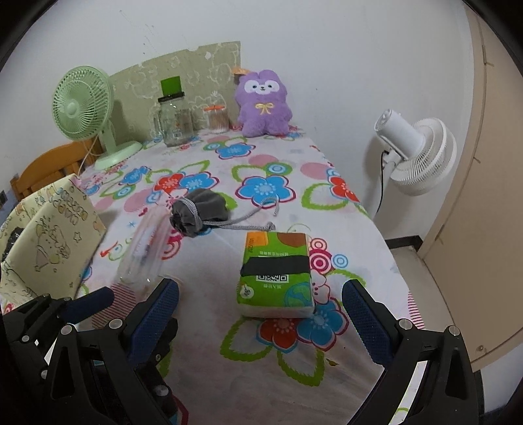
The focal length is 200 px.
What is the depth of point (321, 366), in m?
0.108
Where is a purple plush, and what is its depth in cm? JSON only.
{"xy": [260, 95], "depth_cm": 42.4}
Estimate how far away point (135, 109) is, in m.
0.496
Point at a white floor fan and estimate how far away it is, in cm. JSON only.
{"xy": [420, 157], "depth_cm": 42.0}
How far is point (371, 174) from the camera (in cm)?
71.2
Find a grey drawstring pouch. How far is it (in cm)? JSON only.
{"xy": [200, 210], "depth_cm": 19.6}
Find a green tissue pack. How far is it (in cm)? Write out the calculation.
Pixel: (275, 286)
Opposite edges: (240, 274), (310, 274)
Apparent size = 310 - 240 = 70 px
Real size: about 5.1 cm
Depth = focal length * real size / apparent size = 200 * 5.1 / 70 = 14.6 cm
